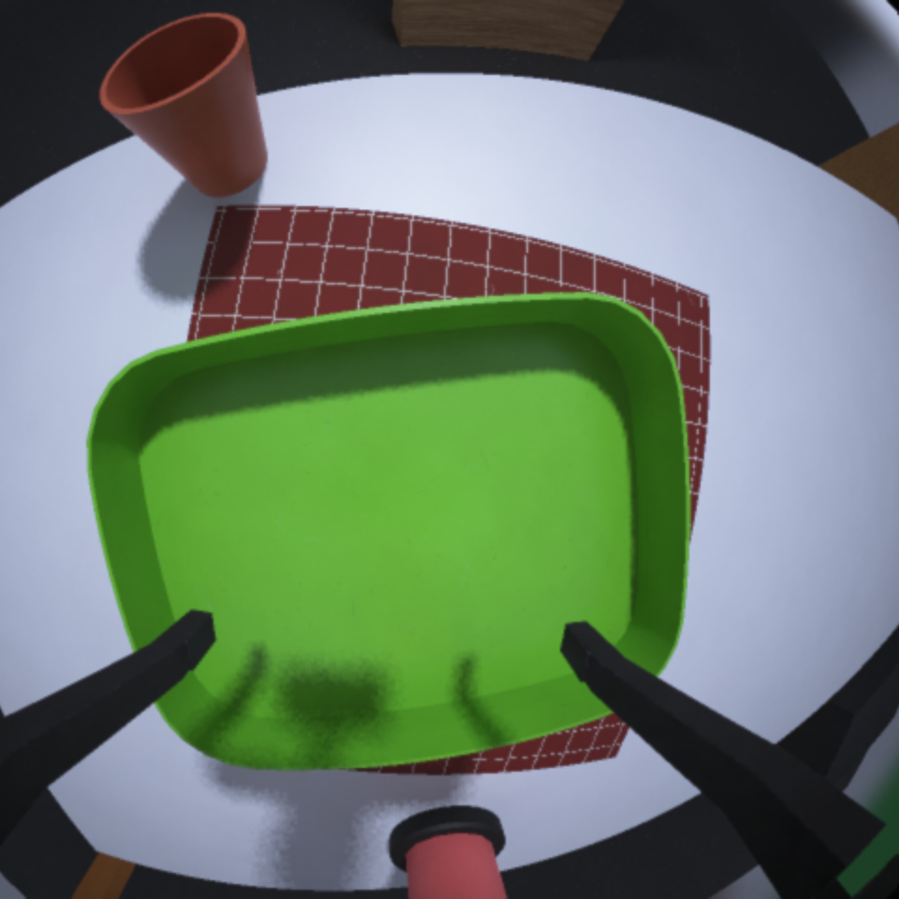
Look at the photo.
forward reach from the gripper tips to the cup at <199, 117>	3.0 cm
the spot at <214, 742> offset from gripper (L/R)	left by 9.8 cm
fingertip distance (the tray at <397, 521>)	10.1 cm
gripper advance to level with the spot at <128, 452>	8.5 cm
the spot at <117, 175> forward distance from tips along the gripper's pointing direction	10.7 cm
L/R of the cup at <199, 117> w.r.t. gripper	left
